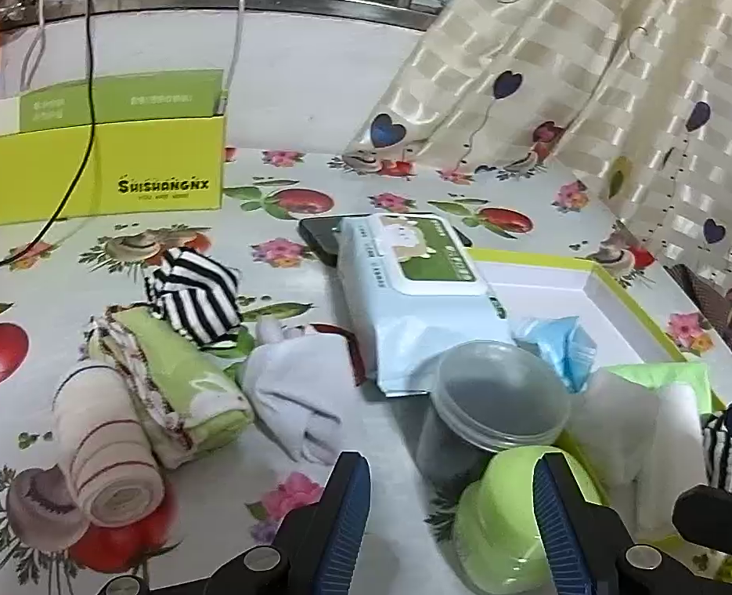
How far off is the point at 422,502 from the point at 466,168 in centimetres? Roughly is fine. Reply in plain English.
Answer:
56 cm or so.
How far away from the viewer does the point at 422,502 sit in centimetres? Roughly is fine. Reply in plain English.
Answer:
23 cm, roughly.
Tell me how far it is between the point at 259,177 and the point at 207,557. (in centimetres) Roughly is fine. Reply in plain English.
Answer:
About 46 cm.
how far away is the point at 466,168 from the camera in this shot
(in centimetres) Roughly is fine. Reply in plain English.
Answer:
Around 69 cm.
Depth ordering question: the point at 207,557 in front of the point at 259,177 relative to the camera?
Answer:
Yes
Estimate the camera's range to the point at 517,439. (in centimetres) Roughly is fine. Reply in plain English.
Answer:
I'd estimate 20 cm.
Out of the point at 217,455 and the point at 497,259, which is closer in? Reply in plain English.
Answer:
The point at 217,455 is closer to the camera.
